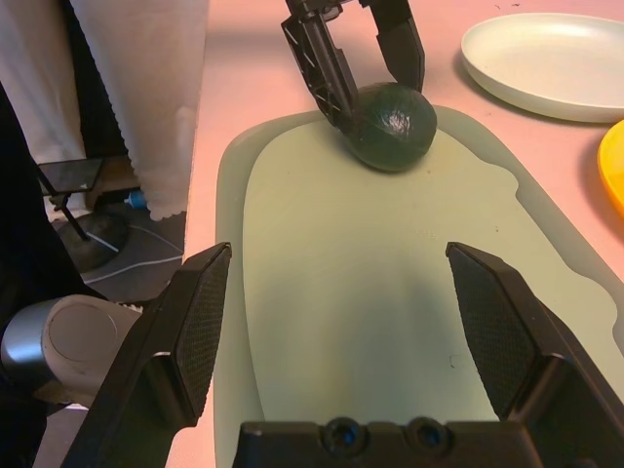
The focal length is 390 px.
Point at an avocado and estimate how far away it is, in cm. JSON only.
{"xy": [391, 134], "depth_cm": 26.6}
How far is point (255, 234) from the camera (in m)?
0.251
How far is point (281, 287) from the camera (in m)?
0.224
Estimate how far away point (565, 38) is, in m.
0.427
